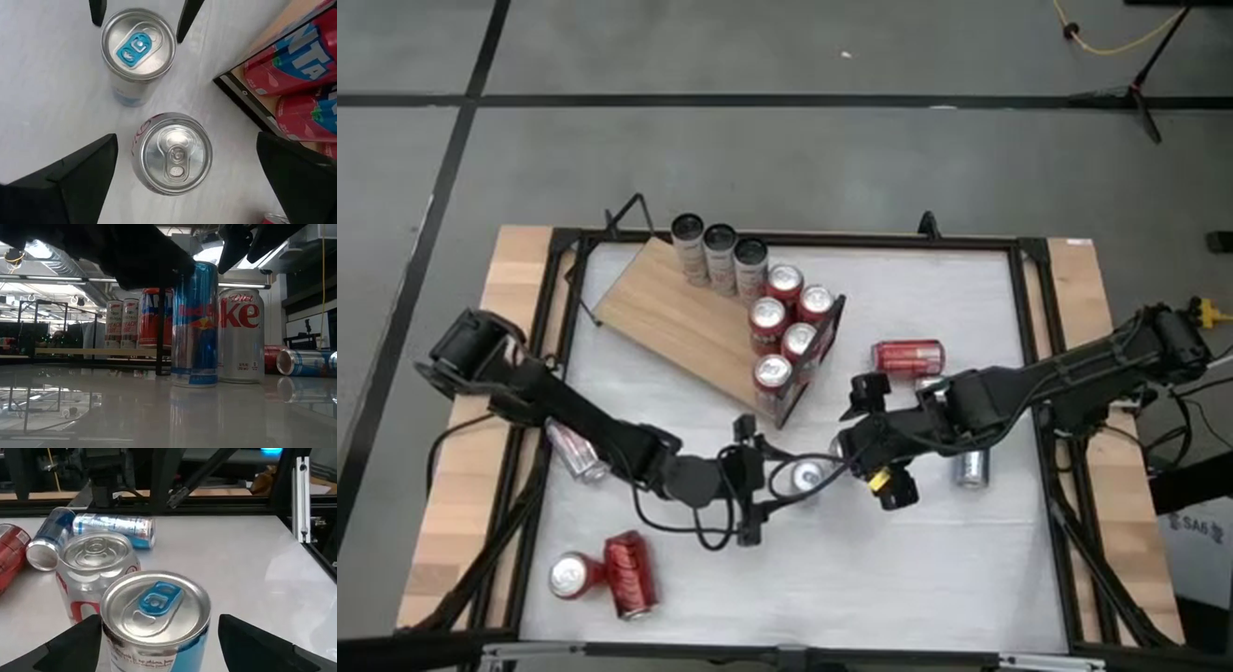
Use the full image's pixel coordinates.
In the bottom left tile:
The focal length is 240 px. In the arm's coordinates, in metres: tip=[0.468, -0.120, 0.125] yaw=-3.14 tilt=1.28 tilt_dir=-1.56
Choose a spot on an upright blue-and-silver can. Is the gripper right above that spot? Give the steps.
Upright blue-and-silver can: pixel (152, 635)
Spot straight below the gripper: (159, 623)
Offset right in the image ≈ -0.004 m
Offset up in the image ≈ -0.012 m
Image right, in the arm's axes = (cos(yaw), sin(yaw)) = (cos(-3.14), sin(-3.14)) = (-1.000, -0.002)
Image up, in the arm's axes = (-sin(yaw), cos(yaw)) = (0.002, -1.000)
Move = offset right × image right + offset up × image up = -0.004 × (-1.000, -0.002) + (-0.012) × (0.002, -1.000) = (0.004, 0.012) m
Target = tip + move = (0.468, -0.120) + (0.004, 0.012) = (0.472, -0.108) m
Length of the move = √(0.004² + 0.012²) = 0.013 m
Lined up (within 0.02 m)? 0.013 < 0.02, so yes
